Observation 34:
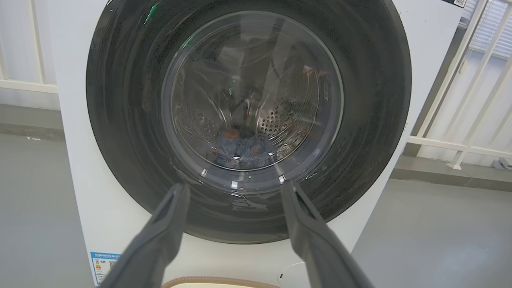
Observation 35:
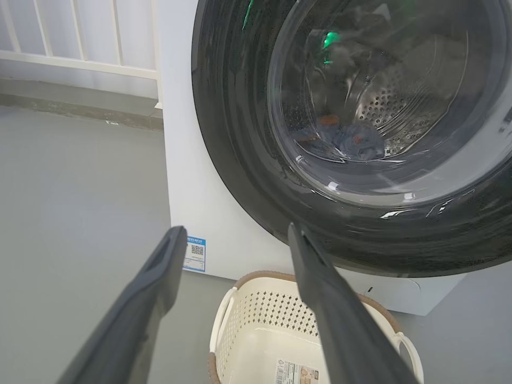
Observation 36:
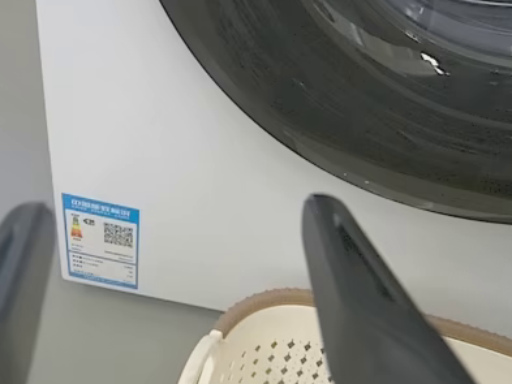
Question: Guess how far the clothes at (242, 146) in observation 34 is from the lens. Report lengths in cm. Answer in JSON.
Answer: {"answer_cm": 42.7}

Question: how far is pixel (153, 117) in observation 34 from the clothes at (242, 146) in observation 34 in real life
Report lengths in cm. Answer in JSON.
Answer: {"answer_cm": 16.0}

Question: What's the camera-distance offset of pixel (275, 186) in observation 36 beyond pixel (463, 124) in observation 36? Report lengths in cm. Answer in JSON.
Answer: {"answer_cm": 8.9}

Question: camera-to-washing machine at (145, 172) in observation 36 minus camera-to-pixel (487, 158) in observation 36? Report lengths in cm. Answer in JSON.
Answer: {"answer_cm": 9.3}

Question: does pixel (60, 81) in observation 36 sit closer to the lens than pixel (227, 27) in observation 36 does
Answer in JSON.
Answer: {"answer": false}

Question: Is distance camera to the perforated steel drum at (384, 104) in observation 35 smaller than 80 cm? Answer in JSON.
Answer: {"answer": true}

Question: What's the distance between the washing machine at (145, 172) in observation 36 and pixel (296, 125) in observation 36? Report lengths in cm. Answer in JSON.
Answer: {"answer_cm": 14.2}

